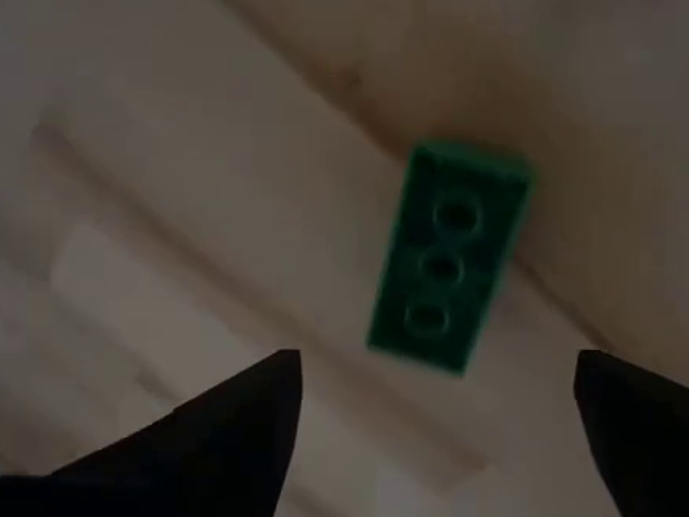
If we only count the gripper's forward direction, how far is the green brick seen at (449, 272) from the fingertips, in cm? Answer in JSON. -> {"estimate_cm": 4}
